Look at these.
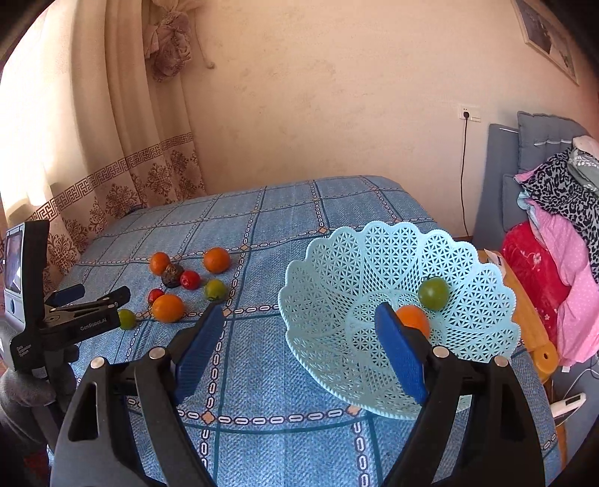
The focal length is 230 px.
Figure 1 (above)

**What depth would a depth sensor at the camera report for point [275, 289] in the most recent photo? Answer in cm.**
Approximately 27.5 centimetres

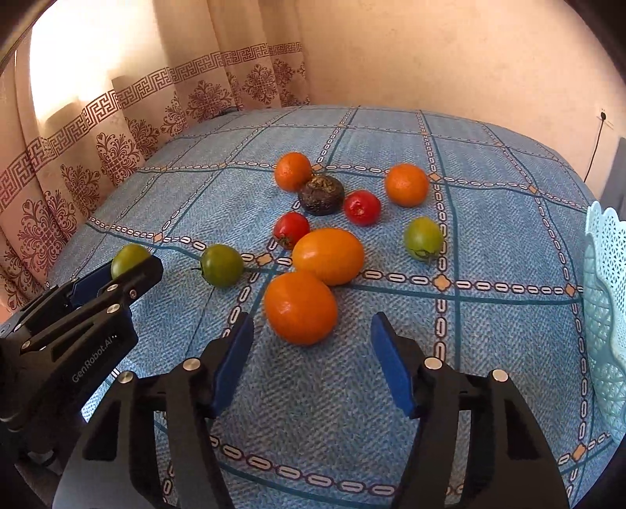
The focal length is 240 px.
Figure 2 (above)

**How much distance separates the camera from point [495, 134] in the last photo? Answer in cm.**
Approximately 27.8 centimetres

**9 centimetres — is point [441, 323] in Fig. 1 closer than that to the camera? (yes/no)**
No

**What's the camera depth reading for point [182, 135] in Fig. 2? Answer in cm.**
Approximately 41.4 centimetres

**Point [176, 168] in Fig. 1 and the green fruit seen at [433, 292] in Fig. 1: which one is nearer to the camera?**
The green fruit seen at [433, 292] in Fig. 1

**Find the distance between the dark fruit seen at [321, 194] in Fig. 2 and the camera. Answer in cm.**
Approximately 18.9 centimetres

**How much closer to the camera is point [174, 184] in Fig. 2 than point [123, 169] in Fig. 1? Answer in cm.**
30.6 centimetres

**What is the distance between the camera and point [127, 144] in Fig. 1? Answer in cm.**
Approximately 60.1 centimetres

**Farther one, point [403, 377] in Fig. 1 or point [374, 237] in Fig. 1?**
Point [374, 237] in Fig. 1

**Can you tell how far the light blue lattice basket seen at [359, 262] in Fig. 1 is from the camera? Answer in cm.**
Approximately 25.5 centimetres

